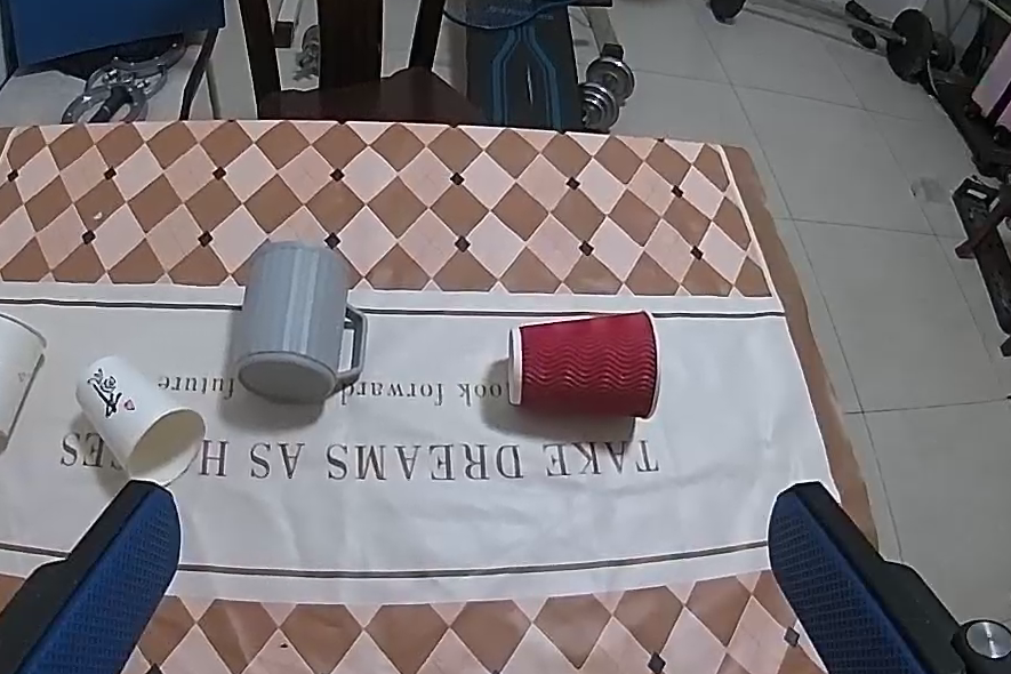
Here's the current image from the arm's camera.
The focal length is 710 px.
To grab the red ribbed paper cup near 578,368 from the side while staying clear of the grey mug, approach from its right or left side, camera's view? Right
With y measured upward from the image's bottom edge, which of the white paper cup near 152,435 or the grey mug comes first when sorting by y ascending? The white paper cup
Shifting my gaze from the grey mug to the red ribbed paper cup near 578,368 in this shot, do my eyes move left or right? Right
If this photo were rotated 180 degrees, which would then sit nearer the bottom edge, the grey mug or the white paper cup near 152,435? The grey mug
Which edge of the photo, right or left, is the white paper cup near 152,435 farther from? Right
